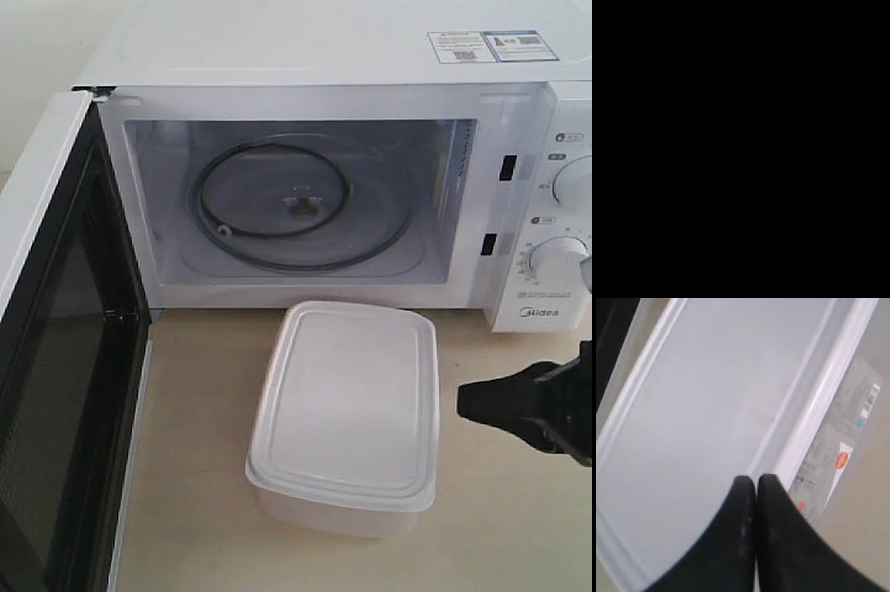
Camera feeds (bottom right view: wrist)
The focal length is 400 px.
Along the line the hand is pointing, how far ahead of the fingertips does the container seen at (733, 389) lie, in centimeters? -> 7.7 centimeters.
